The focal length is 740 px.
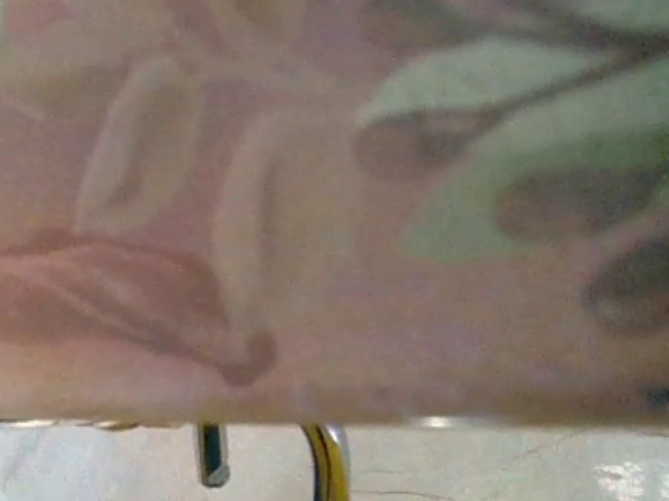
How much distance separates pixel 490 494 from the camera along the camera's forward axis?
13.0 centimetres

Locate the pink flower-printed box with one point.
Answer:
[219,118]

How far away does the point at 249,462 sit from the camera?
161 mm

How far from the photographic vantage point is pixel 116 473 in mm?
189

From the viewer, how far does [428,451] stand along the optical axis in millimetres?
135

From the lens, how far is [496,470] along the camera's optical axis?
12.9 cm

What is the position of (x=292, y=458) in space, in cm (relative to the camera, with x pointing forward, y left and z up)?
(15.4, 0.9, -4.4)

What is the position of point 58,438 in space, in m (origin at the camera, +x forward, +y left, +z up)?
(0.201, 0.079, -0.054)

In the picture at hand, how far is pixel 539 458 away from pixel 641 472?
15mm

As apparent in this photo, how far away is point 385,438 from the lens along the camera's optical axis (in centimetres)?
13.9

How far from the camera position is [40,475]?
0.212 m

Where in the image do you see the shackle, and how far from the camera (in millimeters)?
(327, 481), 79 millimeters

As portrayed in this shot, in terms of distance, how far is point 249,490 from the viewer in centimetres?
16.3
